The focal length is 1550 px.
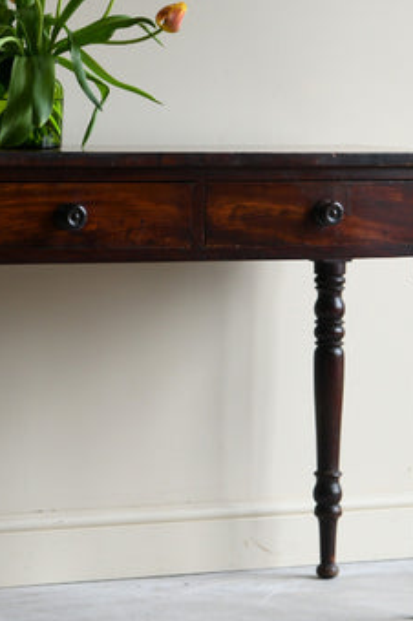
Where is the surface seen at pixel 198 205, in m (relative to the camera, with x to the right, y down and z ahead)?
(-0.01, -0.16, 2.39)

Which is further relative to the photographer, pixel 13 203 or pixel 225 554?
pixel 225 554

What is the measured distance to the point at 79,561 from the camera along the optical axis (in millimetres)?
2866

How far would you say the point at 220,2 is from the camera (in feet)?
9.55

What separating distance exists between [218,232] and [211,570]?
2.70ft

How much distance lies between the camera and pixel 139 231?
7.73 feet

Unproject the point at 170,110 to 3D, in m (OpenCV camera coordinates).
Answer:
(-0.07, -0.37, 2.89)

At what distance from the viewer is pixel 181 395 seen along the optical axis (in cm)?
295

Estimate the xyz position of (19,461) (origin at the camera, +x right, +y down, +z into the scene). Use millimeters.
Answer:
(-345, 278, 2845)

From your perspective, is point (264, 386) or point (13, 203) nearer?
point (13, 203)

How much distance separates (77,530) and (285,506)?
0.42 m

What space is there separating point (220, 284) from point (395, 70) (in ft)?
1.80

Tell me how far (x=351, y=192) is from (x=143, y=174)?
1.16ft

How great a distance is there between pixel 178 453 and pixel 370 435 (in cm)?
40

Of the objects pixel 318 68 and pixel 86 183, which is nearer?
pixel 86 183

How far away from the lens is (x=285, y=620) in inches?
104

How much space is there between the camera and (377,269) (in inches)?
121

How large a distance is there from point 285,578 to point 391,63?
102cm

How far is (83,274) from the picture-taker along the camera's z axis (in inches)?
113

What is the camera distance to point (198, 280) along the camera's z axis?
2.95 meters

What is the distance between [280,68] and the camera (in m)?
2.97
